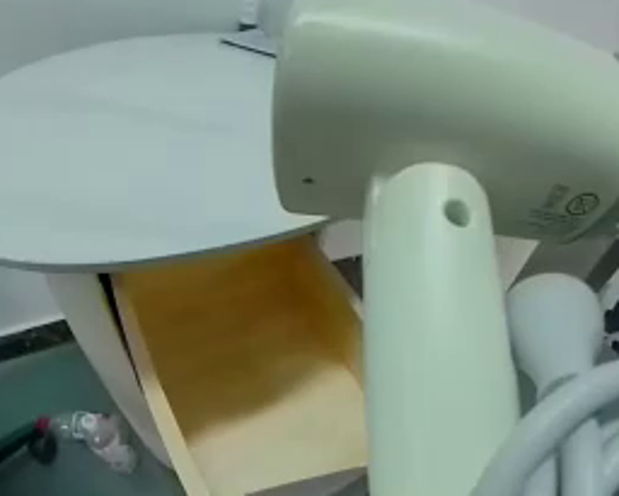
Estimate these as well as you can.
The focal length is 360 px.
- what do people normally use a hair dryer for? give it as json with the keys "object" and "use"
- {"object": "hair dryer", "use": "drying and styling hair with blown air"}
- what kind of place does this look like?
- it looks like an indoor room with pale walls and a greenish floor.
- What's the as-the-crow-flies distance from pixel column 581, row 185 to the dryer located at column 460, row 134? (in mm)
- 43 mm
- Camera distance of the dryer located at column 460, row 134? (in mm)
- 92 mm
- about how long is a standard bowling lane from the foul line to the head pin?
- about 18 metres (60 feet)
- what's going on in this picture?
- a pale green hair dryer is close to the camera, in front of a white rounded table with an open, empty wooden drawer.
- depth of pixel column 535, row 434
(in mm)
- 53 mm
